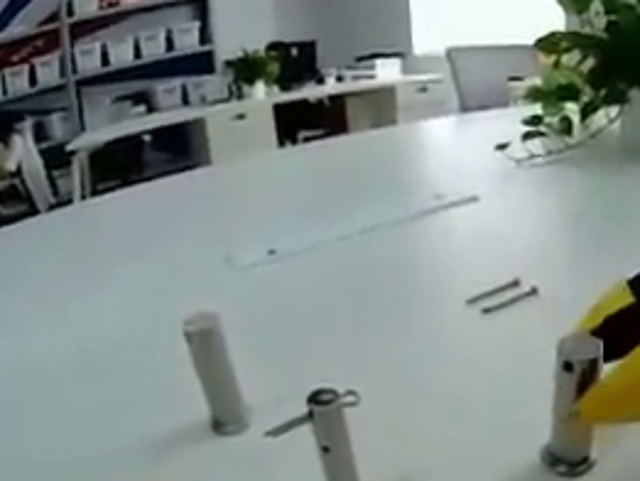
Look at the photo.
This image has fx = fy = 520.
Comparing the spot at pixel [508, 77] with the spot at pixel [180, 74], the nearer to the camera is the spot at pixel [508, 77].
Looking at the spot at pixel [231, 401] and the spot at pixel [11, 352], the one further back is the spot at pixel [11, 352].
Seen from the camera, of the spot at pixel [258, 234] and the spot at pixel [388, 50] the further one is the spot at pixel [388, 50].
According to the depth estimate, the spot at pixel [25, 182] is 3.85 meters from the camera.
